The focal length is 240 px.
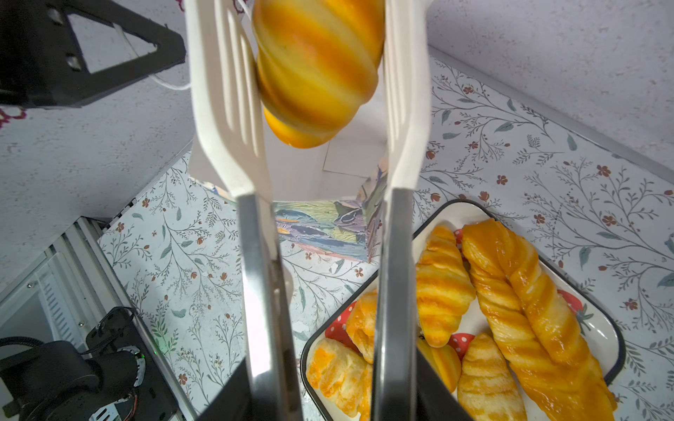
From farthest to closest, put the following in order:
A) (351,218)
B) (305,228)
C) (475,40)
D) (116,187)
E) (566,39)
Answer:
(116,187) → (475,40) → (566,39) → (305,228) → (351,218)

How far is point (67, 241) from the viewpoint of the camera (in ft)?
1.558

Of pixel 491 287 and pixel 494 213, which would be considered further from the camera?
pixel 494 213

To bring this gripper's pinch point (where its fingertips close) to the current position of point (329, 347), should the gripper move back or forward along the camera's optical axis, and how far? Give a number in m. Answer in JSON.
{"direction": "forward", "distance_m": 0.213}

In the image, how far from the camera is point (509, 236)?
0.318m

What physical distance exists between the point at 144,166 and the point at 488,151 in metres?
0.695

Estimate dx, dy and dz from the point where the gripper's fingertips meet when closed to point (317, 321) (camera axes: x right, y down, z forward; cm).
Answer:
(-2.5, 11.6, 26.6)

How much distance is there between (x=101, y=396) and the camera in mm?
300

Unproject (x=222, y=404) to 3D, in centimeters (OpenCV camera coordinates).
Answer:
(-2.9, 4.8, 6.1)

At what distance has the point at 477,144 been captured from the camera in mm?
409

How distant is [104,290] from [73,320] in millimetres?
63

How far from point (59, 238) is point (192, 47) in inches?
26.44

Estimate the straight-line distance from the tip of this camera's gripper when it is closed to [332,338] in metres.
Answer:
0.276

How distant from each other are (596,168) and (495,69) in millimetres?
232

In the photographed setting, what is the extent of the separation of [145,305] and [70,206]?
25.7 centimetres

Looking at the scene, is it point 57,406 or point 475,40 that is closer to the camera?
point 57,406

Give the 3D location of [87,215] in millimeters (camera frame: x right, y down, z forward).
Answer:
(-519, 21, 493)

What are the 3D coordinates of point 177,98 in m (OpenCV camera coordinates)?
(-0.329, -0.209, 0.491)

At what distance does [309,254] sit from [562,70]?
0.506m

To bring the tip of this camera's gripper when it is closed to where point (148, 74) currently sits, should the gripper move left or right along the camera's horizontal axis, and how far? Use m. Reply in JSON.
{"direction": "left", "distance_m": 0.124}

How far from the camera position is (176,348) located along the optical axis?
379 millimetres

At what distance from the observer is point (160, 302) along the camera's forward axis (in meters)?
0.405

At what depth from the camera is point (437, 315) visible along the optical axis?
0.296 metres

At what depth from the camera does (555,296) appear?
29.0 cm

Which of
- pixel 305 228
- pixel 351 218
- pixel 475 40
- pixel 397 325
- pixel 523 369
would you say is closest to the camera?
pixel 397 325

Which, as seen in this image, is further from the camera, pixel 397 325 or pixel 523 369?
pixel 523 369

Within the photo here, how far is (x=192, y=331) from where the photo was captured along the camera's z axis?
38.2cm
